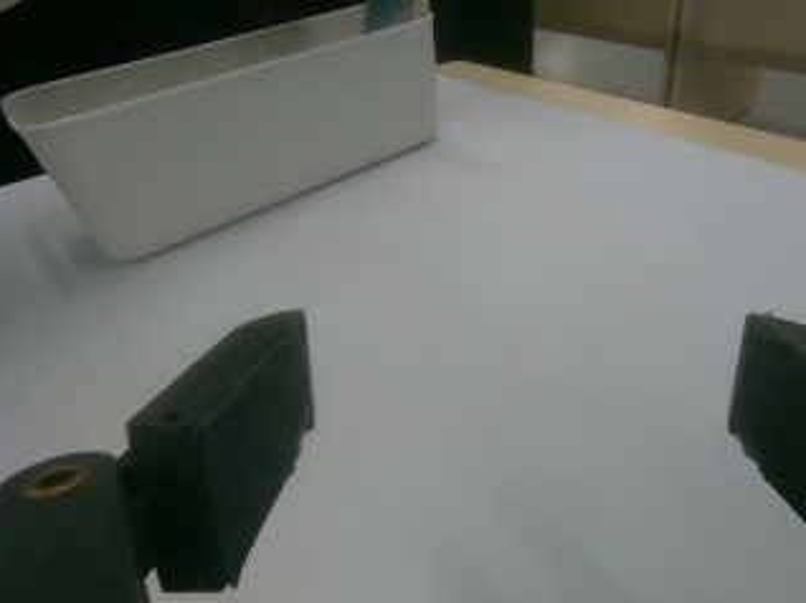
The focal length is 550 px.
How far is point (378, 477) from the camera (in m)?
0.216
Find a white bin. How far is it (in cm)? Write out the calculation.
Pixel: (181, 138)
Opposite edges: (55, 180), (433, 85)
Span in pixels = sqrt((433 - 55)^2 + (180 - 85)^2) = 390 px
Actual span ≈ 25.7 cm
Depth = focal length * actual span / span in pixels = 550 * 25.7 / 390 = 36.2 cm
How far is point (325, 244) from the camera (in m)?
0.350
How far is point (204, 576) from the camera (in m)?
0.068
